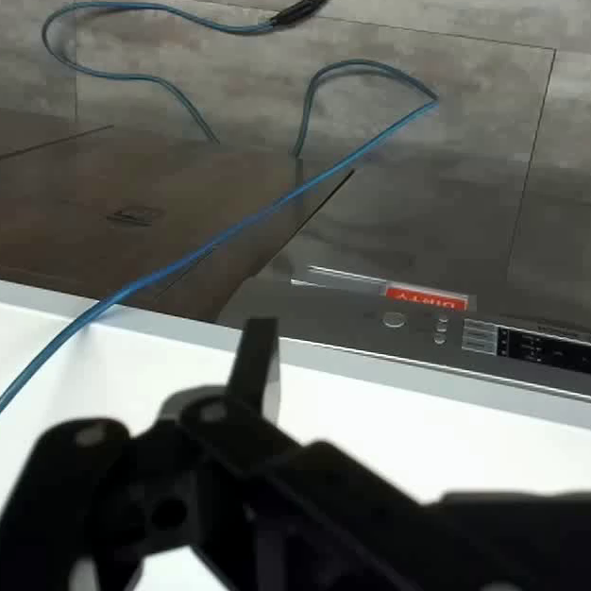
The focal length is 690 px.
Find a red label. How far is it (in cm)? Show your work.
Location: (397, 292)
Edge pixels: (386, 290), (466, 305)
Apparent size = sqrt((466 - 386)^2 + (305 - 290)^2) = 81 px
Actual size: about 7.9 cm
Depth = focal length * actual size / apparent size = 690 * 7.9 / 81 = 67.3 cm
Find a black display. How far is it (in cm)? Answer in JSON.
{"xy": [528, 346], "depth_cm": 58.2}
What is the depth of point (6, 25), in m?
1.410
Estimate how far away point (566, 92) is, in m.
1.214
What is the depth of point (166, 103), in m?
1.392
